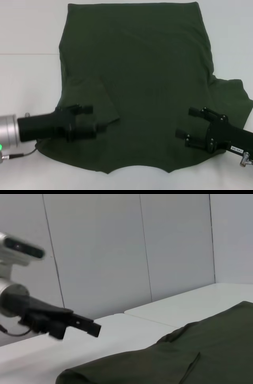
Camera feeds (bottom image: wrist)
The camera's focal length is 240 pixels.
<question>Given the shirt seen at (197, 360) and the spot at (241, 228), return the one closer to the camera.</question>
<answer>That's the shirt seen at (197, 360).</answer>
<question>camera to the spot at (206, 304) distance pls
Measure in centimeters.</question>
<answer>About 89.9 cm.</answer>
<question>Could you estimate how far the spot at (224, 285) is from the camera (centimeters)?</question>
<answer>Approximately 120.2 cm.</answer>
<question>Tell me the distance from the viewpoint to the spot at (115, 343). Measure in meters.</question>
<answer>I'd estimate 0.639 m.</answer>
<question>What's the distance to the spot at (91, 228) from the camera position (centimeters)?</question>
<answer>Maybe 93.5 cm.</answer>
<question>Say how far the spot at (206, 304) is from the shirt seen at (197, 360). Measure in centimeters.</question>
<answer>Somewhere around 45.6 cm.</answer>
